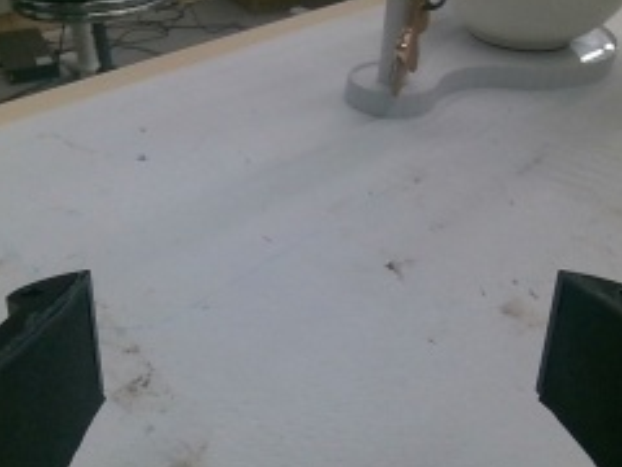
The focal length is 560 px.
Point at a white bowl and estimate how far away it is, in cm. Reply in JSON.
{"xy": [519, 16], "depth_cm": 37.4}
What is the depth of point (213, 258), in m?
0.250
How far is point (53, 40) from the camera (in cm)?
212.1
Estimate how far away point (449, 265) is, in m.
0.247
